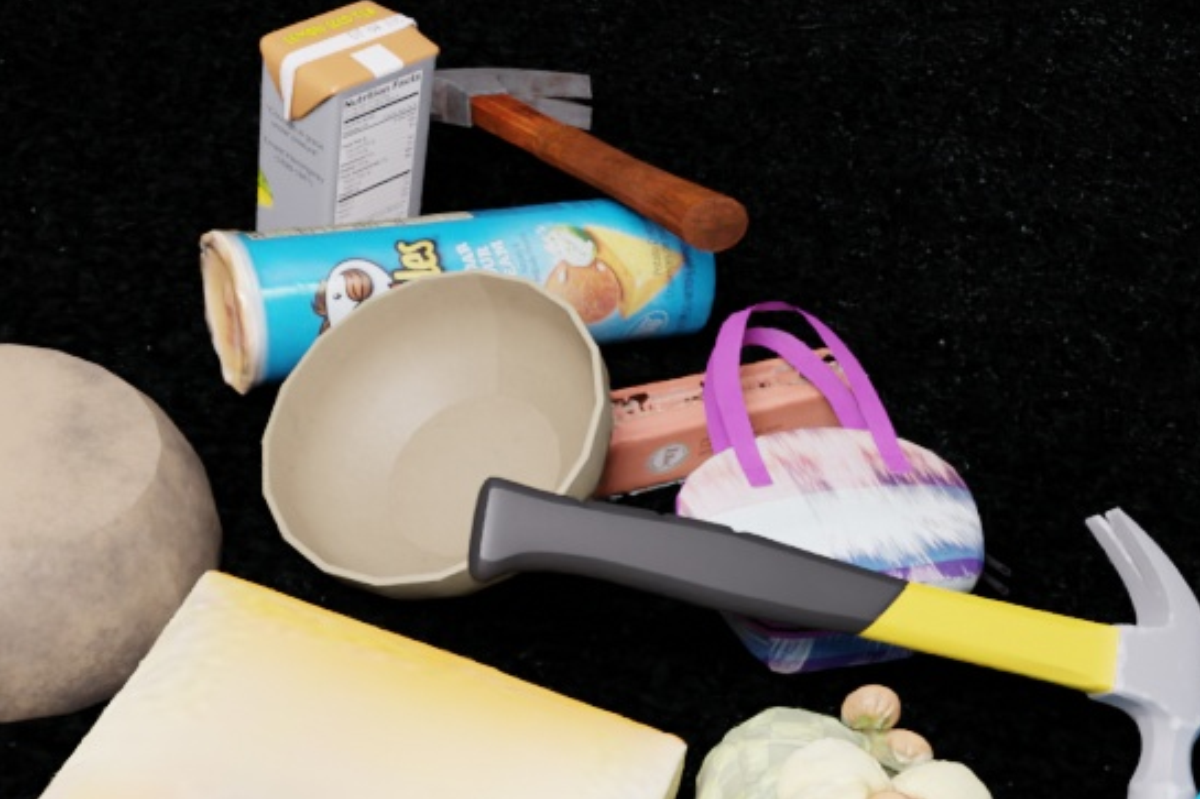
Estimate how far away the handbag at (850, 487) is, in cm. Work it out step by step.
Edges: (731, 315), (968, 589)
Actual size parallel to the image plane ~ 16.2 cm
Size in the image = sqrt((968 - 731)**2 + (589 - 315)**2) = 362 px
Focal length ~ 2020 px
Depth = focal length * actual size / size in the image = 2020 * 16.2 / 362 = 90.4 cm
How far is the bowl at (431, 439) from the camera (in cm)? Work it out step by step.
Edges: (263, 433), (611, 433)
Actual size parallel to the image plane ~ 14.8 cm
Size in the image = 611 - 263 = 348 px
Depth = focal length * actual size / size in the image = 2020 * 14.8 / 348 = 85.9 cm
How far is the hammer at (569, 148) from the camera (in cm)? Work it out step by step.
Edges: (434, 74), (747, 226)
Actual size parallel to the image plane ~ 17.0 cm
Size in the image = sqrt((747 - 434)**2 + (226 - 74)**2) = 348 px
Depth = focal length * actual size / size in the image = 2020 * 17.0 / 348 = 98.7 cm
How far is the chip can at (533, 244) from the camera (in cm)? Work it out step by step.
Edges: (203, 314), (716, 272)
Actual size parallel to the image plane ~ 24.0 cm
Size in the image = sqrt((716 - 203)**2 + (314 - 272)**2) = 515 px
Depth = focal length * actual size / size in the image = 2020 * 24.0 / 515 = 94.1 cm
